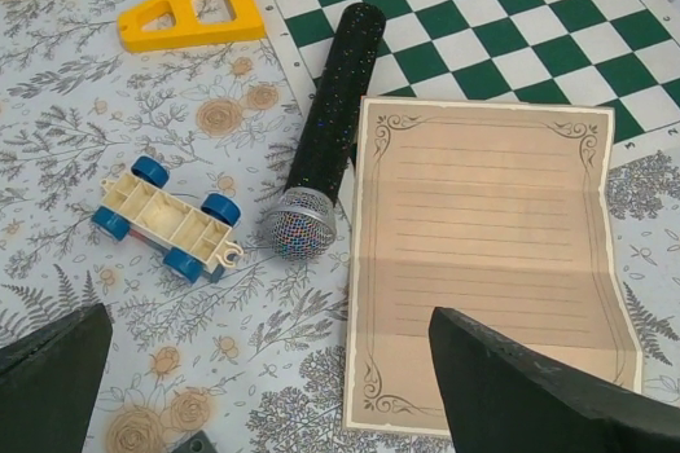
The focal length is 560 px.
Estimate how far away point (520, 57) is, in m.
0.469
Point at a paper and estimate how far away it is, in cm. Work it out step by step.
Location: (481, 221)
Edges: (351, 263), (612, 275)
Size in the image = √((612 − 351)² + (275 − 263)²) = 261 px
True size ≈ 18.4 cm
Distance from the camera = focal length × true size / size in the image = 560 × 18.4 / 261 = 39.5 cm
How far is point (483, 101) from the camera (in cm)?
44.9
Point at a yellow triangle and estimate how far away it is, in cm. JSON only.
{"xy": [191, 34], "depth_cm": 49.6}
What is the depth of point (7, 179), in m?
0.466
